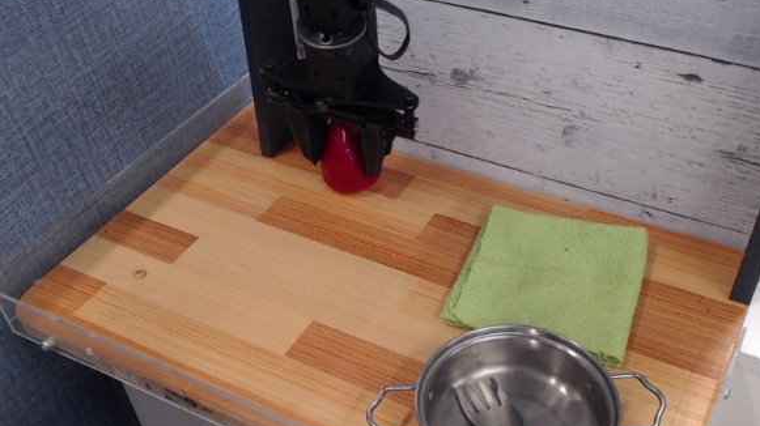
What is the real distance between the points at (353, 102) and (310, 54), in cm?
3.9
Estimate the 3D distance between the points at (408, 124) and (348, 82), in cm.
4.7
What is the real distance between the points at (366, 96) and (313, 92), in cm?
3.3
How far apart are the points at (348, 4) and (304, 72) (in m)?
0.07
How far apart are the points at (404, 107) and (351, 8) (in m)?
0.07
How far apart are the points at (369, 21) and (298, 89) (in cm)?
6.0
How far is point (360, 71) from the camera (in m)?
0.48
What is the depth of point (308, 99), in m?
0.51
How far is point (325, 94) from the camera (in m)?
0.49
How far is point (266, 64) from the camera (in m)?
0.50
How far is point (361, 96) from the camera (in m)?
0.48
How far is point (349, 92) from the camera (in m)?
0.48
